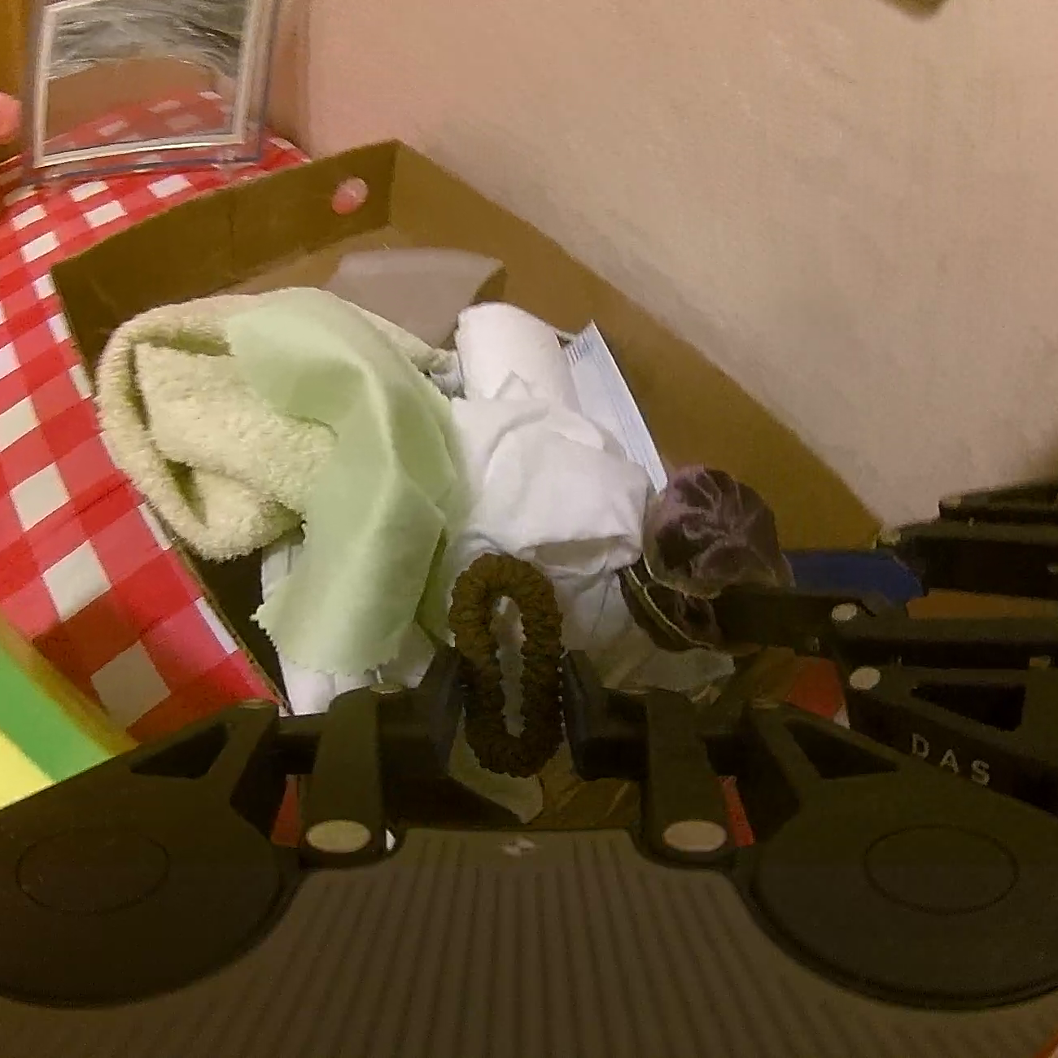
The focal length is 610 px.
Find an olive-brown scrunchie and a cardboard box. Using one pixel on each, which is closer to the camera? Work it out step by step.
Olive-brown scrunchie: at (494, 578), depth ~ 13.6 cm
Cardboard box: at (268, 233), depth ~ 29.0 cm
Comparison: 13.6 < 29.0
Closer to the camera: olive-brown scrunchie
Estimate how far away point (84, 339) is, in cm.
23.5
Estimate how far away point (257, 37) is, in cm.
29.7
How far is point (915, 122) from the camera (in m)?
0.14
